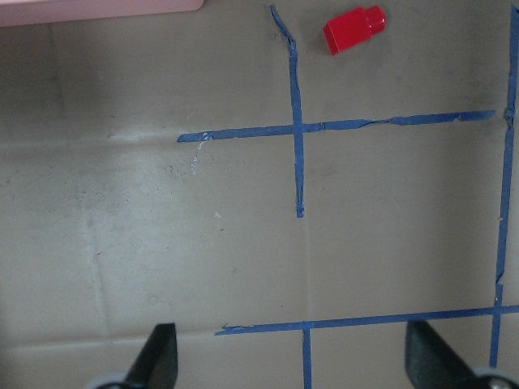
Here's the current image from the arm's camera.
Q1. Give the lateral move that would center the gripper on the red block.
A1. right by 7.8 cm

Q2. How far must you still advance to be level with the red block?
A2. 23.0 cm

Q3. on the wrist cam picture how far up or down is the red block from where the fingers aim
A3. up by 19.6 cm

